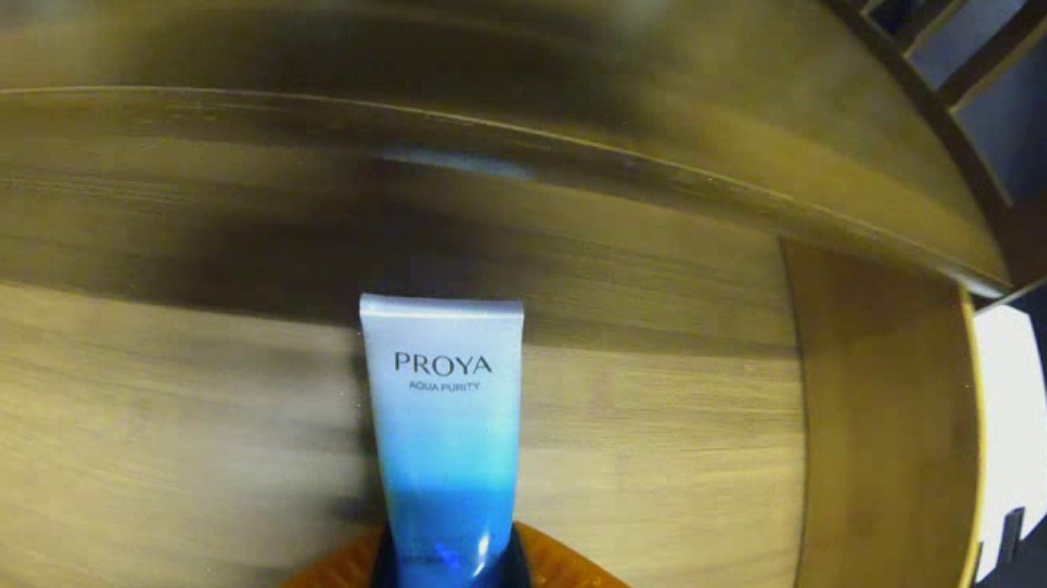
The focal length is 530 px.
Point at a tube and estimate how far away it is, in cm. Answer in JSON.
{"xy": [444, 469], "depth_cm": 11.9}
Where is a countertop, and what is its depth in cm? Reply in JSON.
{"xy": [370, 20], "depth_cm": 9.2}
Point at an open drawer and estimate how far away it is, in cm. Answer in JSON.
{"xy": [48, 421], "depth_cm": 15.3}
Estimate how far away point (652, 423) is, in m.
0.20
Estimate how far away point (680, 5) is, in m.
0.13
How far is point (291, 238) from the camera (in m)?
0.20
